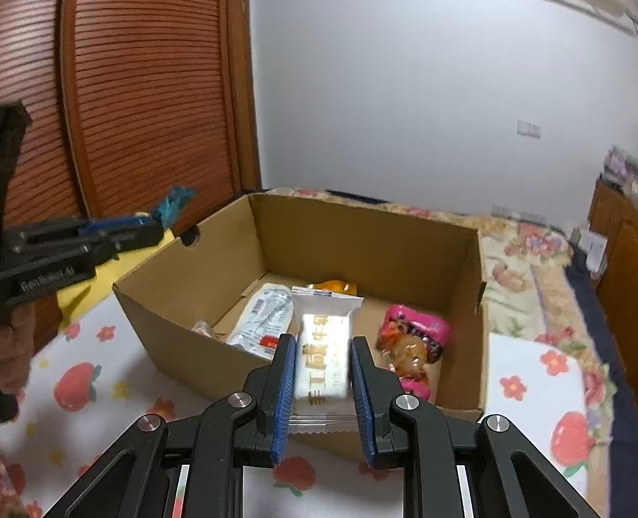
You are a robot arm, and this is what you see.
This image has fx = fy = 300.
depth reading for pixel (485,97): 1467 millimeters
pixel (139,137) camera distance: 777 millimeters
pixel (409,258) camera distance: 352 millimeters
depth to pixel (439,360): 300 millimeters
